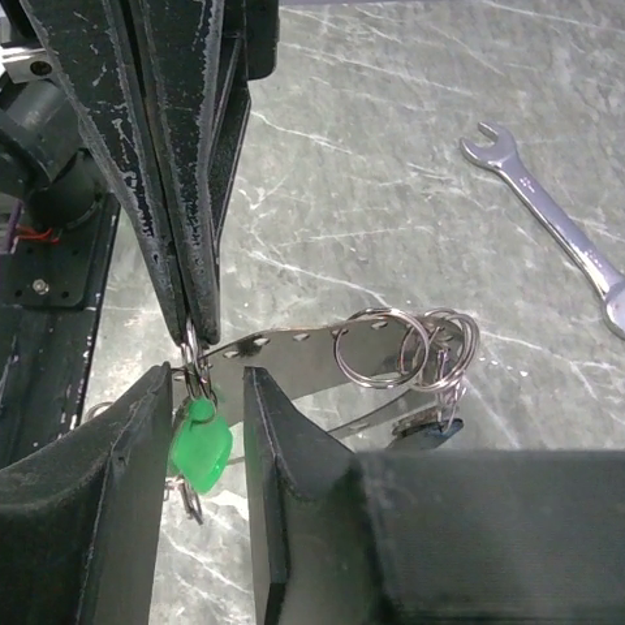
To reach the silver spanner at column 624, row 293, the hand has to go right.
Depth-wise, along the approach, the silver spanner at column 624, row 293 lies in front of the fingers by 20 centimetres.
